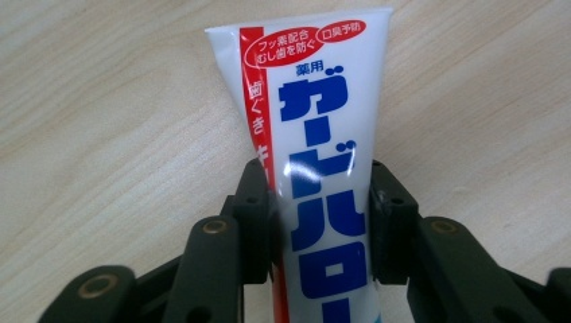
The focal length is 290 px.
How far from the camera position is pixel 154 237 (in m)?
0.121

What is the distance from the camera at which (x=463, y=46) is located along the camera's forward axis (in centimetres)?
12.0

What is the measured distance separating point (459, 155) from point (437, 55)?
4.3 cm

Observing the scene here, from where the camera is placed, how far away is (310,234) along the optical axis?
3.27 inches

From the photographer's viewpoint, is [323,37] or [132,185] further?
[132,185]

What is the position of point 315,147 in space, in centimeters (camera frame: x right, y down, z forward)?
(0.8, -0.4, 8.1)

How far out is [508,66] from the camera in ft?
0.396

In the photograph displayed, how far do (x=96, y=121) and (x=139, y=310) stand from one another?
8.9cm

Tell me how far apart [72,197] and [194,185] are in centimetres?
5.1

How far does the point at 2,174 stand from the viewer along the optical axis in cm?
11.9

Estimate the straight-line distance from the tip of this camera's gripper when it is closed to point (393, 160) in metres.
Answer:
0.037

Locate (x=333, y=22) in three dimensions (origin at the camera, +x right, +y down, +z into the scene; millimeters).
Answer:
(13, -38, 79)

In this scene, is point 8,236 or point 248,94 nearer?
point 248,94

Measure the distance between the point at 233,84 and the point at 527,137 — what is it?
12.3 cm

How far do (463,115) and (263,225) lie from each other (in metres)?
0.099

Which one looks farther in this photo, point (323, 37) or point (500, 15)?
point (500, 15)

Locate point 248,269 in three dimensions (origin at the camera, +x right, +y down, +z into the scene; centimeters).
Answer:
(-1.0, 2.9, 7.8)

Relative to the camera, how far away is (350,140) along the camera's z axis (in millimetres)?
81

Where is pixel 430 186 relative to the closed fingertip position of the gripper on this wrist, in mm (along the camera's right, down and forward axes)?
(51, 3, 8)

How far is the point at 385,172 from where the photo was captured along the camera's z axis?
3.58 inches

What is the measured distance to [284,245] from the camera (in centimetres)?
8.4

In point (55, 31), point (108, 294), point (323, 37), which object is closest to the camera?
point (108, 294)

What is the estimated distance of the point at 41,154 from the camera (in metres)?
0.120

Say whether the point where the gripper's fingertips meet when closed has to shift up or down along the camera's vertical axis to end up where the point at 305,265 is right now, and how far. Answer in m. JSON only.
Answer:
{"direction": "down", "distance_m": 0.022}

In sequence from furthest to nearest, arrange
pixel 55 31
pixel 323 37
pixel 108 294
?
pixel 55 31 → pixel 323 37 → pixel 108 294

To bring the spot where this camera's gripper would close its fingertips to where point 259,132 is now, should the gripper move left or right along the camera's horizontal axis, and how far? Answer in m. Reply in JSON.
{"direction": "left", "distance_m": 0.017}

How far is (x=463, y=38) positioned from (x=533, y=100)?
0.129 ft
